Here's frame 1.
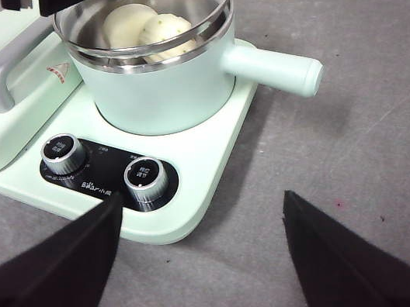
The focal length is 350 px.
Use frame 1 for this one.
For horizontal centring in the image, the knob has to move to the right.
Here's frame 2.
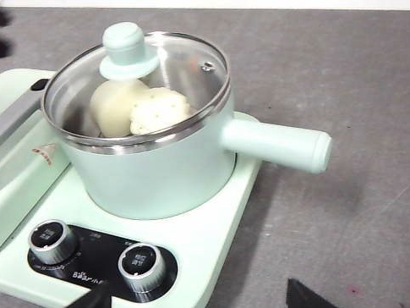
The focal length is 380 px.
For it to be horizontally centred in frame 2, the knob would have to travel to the right.
